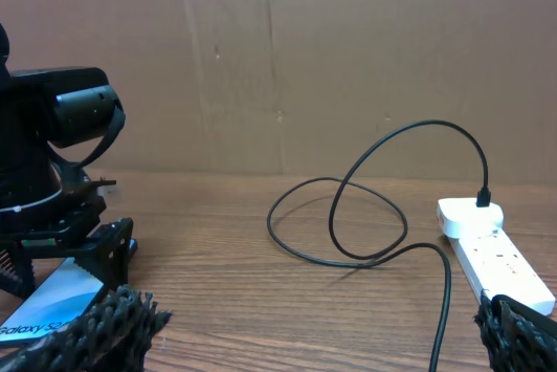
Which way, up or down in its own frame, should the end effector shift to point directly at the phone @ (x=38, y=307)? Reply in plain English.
Shift down.

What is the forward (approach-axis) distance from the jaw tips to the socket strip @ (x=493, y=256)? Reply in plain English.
That'd be 9.1 inches.

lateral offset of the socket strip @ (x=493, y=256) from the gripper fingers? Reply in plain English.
7.3 inches right, roughly.

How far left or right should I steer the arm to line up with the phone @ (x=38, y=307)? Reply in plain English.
I'd say 11.4 inches left.

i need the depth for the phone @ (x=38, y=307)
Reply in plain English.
I'd estimate 13.5 inches.

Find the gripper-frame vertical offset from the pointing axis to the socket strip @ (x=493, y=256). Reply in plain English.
You'd move 5.9 inches down.

